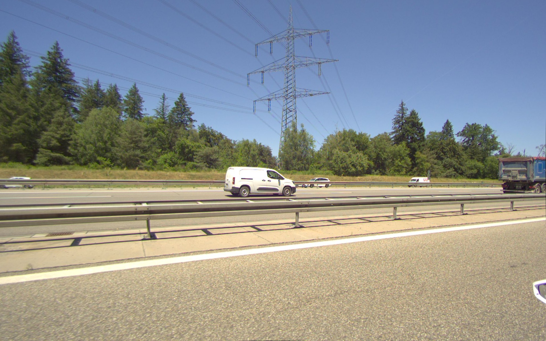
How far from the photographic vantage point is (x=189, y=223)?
314 inches

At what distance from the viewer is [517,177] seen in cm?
2375

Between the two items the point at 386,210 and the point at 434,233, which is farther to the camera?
the point at 386,210

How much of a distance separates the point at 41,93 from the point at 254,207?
76987 mm

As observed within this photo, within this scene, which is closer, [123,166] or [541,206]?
[541,206]

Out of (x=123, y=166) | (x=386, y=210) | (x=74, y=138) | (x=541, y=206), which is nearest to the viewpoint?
(x=386, y=210)

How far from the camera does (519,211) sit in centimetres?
1204

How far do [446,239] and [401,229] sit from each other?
116cm

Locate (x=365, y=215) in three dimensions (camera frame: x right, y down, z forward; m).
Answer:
(3.11, 1.44, 9.63)

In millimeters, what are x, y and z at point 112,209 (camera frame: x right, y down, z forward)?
(-3260, 711, 5610)

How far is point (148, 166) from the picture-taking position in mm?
63606

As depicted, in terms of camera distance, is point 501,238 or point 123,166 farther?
point 123,166

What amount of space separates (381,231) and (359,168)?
2966 inches

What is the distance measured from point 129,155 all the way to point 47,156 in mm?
15397

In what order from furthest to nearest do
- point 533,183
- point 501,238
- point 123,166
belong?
point 123,166, point 533,183, point 501,238

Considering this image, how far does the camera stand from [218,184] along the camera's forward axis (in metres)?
16.3

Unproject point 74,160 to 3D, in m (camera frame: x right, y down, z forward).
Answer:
(-40.83, -2.26, 56.87)

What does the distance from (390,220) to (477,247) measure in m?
3.05

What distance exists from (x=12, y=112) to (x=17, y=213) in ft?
238

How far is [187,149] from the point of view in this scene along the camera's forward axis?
74905 mm

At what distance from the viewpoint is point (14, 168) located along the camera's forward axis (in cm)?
4589

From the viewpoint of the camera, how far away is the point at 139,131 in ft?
226

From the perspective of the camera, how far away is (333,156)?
77.3 meters
